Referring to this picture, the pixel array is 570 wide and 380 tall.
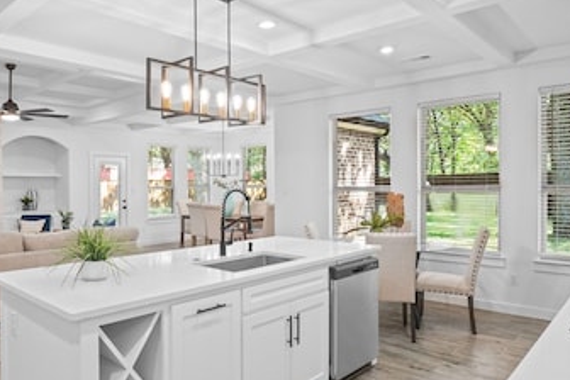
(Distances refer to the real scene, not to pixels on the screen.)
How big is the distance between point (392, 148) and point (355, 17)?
99.0 inches

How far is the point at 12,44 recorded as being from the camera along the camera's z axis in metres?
4.11

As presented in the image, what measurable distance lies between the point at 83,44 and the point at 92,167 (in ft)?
16.9

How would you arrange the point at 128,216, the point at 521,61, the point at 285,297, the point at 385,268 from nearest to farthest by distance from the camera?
the point at 285,297 → the point at 385,268 → the point at 521,61 → the point at 128,216

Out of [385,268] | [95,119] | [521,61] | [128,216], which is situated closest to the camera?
[385,268]

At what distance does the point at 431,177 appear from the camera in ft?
20.2

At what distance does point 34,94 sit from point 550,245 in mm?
6915

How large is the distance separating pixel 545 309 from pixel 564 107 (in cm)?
206

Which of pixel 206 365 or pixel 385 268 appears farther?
pixel 385 268

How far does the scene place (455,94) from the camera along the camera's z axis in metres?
5.89

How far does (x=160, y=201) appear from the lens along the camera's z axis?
1070cm

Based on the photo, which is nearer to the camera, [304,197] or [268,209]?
[304,197]

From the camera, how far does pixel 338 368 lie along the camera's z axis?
10.9ft

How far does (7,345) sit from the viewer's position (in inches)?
88.4

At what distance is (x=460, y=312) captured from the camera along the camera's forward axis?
18.0 feet

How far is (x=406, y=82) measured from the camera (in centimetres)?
613

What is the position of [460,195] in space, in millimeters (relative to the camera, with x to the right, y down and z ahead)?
(1987, 68, 5979)

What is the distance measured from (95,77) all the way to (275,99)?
268cm

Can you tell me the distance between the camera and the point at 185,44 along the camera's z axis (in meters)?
4.58

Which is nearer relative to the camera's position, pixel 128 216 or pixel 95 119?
pixel 95 119

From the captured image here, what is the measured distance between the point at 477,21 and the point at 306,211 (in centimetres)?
357

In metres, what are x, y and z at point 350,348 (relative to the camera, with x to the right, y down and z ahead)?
(0.42, 1.10, 3.43)

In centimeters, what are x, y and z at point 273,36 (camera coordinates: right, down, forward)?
(-13, -144, 450)
